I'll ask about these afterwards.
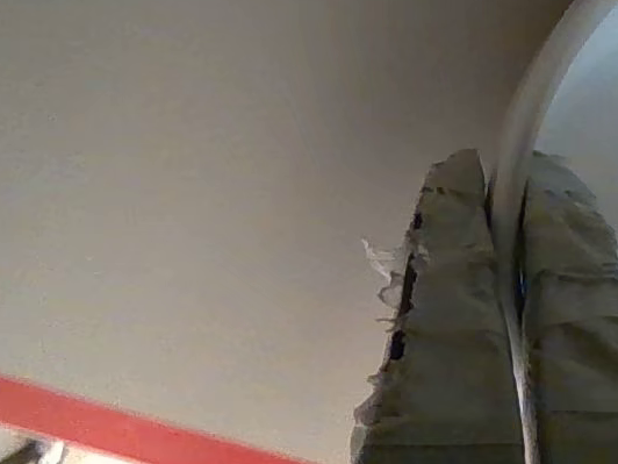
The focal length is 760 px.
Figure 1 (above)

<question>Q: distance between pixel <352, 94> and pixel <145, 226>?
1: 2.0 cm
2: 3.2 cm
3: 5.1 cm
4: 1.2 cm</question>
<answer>3</answer>
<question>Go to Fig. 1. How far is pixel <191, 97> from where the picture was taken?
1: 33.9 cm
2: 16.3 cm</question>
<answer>2</answer>
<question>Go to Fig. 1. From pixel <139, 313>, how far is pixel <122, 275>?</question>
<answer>0.8 cm.</answer>
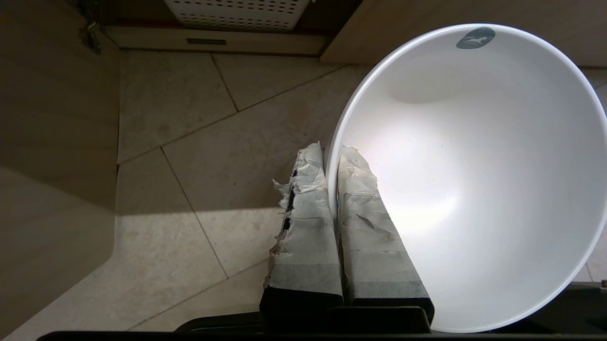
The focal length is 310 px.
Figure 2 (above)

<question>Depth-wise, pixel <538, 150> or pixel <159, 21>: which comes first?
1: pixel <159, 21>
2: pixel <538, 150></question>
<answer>2</answer>
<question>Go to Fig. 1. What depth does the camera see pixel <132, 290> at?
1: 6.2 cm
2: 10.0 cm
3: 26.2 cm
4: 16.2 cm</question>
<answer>4</answer>
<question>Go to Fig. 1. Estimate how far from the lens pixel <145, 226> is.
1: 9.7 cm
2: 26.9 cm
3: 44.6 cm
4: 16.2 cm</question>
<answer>4</answer>
